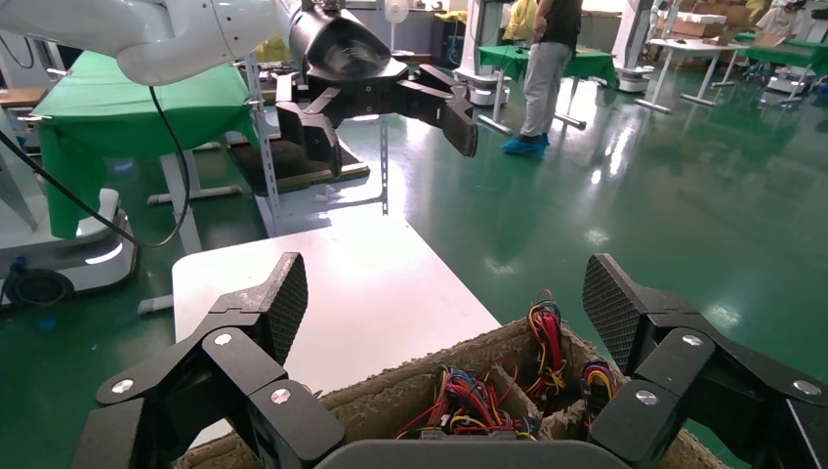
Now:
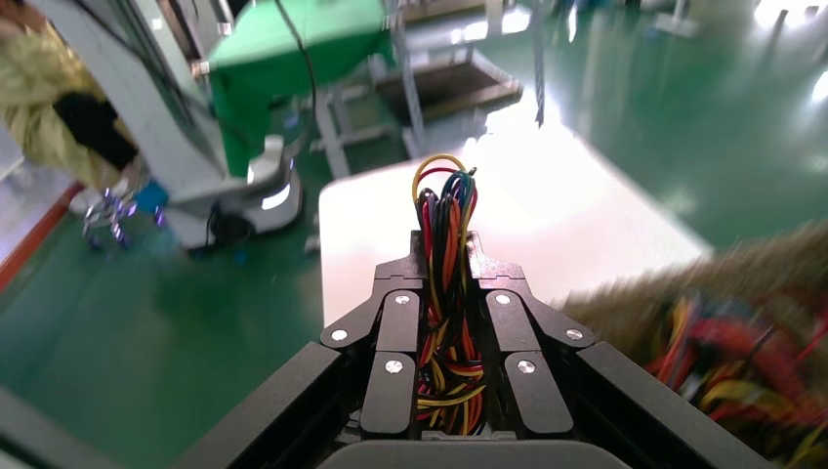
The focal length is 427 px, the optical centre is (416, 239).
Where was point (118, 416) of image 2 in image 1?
out of view
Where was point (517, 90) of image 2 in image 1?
[366, 170]
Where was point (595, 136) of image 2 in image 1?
[431, 212]
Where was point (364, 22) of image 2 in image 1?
[227, 101]
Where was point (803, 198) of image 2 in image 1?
[574, 273]
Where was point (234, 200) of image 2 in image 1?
[46, 257]
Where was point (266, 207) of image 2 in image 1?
[89, 265]
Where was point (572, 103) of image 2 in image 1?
[413, 181]
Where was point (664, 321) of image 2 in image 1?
[437, 382]
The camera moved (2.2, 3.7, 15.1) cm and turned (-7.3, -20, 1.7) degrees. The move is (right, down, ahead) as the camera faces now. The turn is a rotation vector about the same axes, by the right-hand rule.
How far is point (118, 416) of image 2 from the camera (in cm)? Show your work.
Match in image 1: out of view, so can't triangulate
Depth by eye ≈ 149.7 cm
